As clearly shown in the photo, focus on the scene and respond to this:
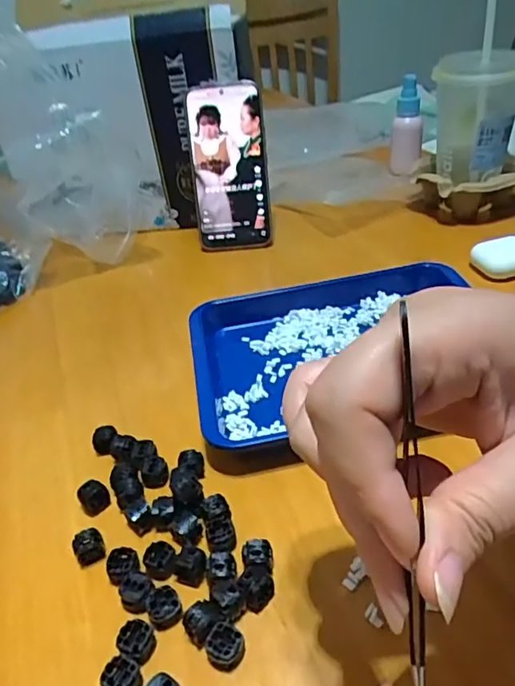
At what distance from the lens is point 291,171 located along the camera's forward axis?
719 mm

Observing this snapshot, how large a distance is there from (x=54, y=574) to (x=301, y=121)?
739mm

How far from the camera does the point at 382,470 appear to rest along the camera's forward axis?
0.447 ft

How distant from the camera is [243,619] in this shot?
256mm

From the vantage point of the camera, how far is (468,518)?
147 millimetres

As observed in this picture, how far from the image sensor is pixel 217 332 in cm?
43.3

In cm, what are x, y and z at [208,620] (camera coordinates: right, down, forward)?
(-2.2, 12.5, 24.4)

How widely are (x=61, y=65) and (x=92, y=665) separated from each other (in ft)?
1.652

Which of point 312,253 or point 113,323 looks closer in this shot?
point 113,323

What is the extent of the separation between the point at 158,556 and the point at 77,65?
1.511ft

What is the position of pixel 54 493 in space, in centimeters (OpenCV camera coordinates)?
(-12.4, 9.2, 33.1)

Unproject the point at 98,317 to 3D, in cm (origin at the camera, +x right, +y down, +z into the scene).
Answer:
(-13.9, -2.2, 47.5)

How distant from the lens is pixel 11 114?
20.23 inches

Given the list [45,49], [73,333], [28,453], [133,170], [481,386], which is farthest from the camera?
[133,170]

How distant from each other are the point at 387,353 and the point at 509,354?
0.115 ft

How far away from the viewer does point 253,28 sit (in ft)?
4.645

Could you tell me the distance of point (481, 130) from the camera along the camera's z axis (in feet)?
1.674

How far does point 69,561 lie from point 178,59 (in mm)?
436

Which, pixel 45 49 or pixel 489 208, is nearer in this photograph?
pixel 45 49

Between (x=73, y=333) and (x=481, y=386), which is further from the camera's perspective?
(x=73, y=333)

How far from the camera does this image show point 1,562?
0.296m

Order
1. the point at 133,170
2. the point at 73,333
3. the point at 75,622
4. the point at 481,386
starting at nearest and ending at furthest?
the point at 481,386
the point at 75,622
the point at 73,333
the point at 133,170

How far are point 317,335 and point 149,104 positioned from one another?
0.986ft
